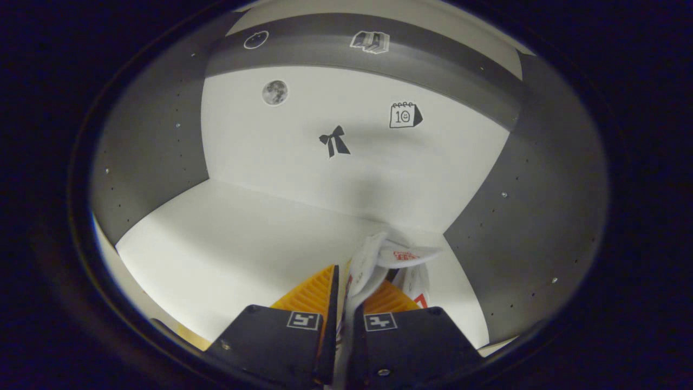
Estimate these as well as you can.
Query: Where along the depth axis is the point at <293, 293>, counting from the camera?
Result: Approx. 0.090 meters
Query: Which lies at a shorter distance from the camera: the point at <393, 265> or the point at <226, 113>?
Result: The point at <393, 265>
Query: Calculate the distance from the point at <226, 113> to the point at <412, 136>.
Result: Approx. 0.281 meters
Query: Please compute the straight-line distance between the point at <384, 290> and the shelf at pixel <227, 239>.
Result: Approx. 0.188 meters
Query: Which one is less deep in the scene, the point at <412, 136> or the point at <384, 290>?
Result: The point at <384, 290>
